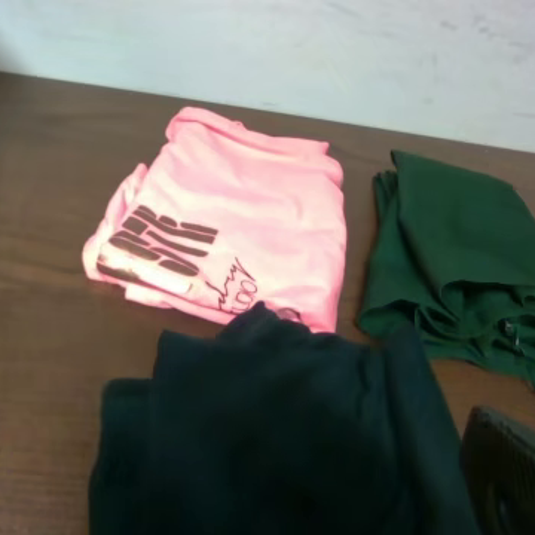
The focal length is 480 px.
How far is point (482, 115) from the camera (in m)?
0.605
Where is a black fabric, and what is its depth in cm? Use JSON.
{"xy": [281, 436], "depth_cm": 24.2}
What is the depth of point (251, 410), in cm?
24.7
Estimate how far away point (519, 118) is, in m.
0.606
